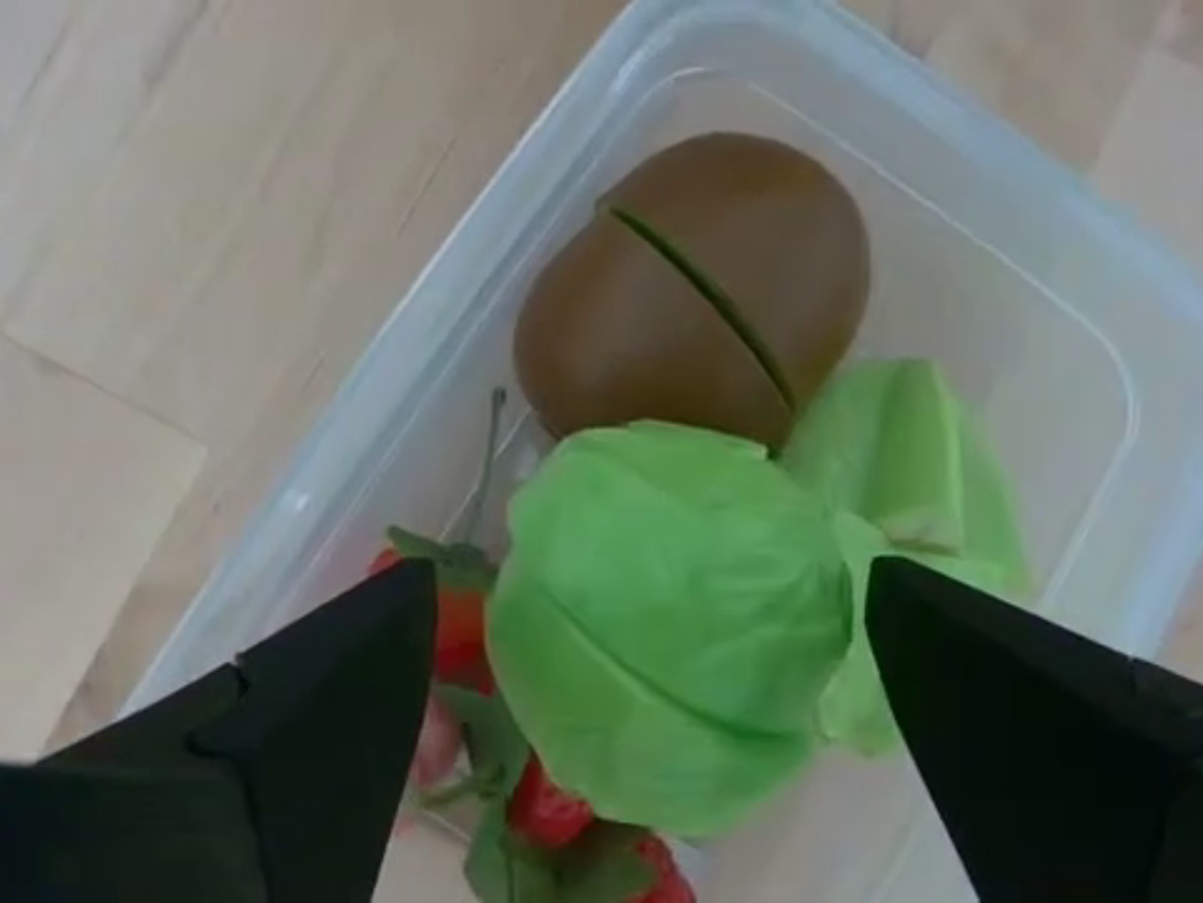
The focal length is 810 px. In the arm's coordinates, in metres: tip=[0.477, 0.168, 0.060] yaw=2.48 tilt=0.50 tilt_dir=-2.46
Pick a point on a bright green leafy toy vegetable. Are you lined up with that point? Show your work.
Bright green leafy toy vegetable: pixel (670, 603)
Where the gripper would land: (660, 601)
Error right in the image ≈ -0.001 m
Error up in the image ≈ -0.001 m
Image right, in the arm's axes = (cos(yaw), sin(yaw)) = (cos(2.48), sin(2.48)) = (-0.789, 0.614)
Image up, in the arm's axes = (-sin(yaw), cos(yaw)) = (-0.614, -0.789)
Move = error right × image right + error up × image up = -0.001 × (-0.789, 0.614) + (-0.001) × (-0.614, -0.789) = (0.001, 0.000) m
Goal = tip + move = (0.477, 0.168) + (0.001, 0.000) = (0.478, 0.168) m
Length of the move = √(0.001² + 0.000²) = 0.001 m
Lined up (within 0.02 m)? 0.001 < 0.02, so yes
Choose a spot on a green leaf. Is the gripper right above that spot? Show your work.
Green leaf: pixel (497, 748)
Where the gripper would land: (660, 601)
Error right in the image ≈ -0.022 m
Error up in the image ≈ -0.024 m
Image right, in the arm's axes = (cos(yaw), sin(yaw)) = (cos(2.48), sin(2.48)) = (-0.789, 0.614)
Image up, in the arm's axes = (-sin(yaw), cos(yaw)) = (-0.614, -0.789)
Move = error right × image right + error up × image up = -0.022 × (-0.789, 0.614) + (-0.024) × (-0.614, -0.789) = (0.032, 0.005) m
Goal = tip + move = (0.477, 0.168) + (0.032, 0.005) = (0.509, 0.173) m
Length of the move = √(0.032² + 0.005²) = 0.032 m
Lined up (within 0.02 m)? 0.032 ≥ 0.02, so no
